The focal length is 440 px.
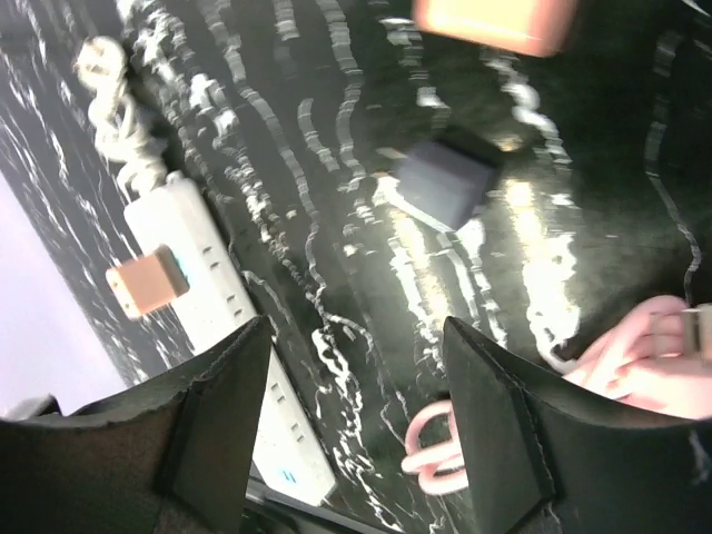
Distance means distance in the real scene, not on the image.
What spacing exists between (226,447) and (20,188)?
685mm

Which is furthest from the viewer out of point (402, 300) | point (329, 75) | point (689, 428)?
point (402, 300)

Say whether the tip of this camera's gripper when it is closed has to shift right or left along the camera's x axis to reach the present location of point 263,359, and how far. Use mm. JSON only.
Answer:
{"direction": "left", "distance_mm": 29}

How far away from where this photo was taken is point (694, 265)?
0.160 meters

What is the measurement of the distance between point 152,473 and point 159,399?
16 millimetres

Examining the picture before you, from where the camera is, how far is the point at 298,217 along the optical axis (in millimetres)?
279

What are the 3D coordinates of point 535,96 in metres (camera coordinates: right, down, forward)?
(0.068, -0.068, 0.167)

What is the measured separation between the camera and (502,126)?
18.0 centimetres

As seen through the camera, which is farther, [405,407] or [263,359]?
[405,407]

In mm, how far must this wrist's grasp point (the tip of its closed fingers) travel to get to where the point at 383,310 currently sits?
122

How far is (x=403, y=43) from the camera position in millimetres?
189

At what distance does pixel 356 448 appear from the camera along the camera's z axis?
361 millimetres

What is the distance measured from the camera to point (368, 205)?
0.789 feet

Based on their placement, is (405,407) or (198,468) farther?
(405,407)

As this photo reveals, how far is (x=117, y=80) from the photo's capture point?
0.315 meters

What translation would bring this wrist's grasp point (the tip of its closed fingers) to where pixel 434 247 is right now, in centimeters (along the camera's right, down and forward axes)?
(4.0, -3.2, 7.7)

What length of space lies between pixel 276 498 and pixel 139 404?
51.6cm

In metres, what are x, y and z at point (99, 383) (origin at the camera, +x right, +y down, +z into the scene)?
(-0.439, 0.188, 0.727)

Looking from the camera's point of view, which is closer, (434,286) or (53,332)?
(434,286)

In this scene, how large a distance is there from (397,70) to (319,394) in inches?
10.08

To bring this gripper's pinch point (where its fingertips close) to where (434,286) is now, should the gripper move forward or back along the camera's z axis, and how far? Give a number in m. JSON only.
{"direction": "forward", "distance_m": 0.089}

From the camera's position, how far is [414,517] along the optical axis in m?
0.354

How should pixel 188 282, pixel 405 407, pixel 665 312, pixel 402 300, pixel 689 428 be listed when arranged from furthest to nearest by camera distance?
pixel 188 282 → pixel 405 407 → pixel 402 300 → pixel 665 312 → pixel 689 428

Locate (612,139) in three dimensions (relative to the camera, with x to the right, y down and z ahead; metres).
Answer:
(0.092, -0.048, 0.158)

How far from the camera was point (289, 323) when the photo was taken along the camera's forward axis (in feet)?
1.111

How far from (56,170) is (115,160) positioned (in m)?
0.158

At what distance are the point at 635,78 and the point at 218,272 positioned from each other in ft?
0.930
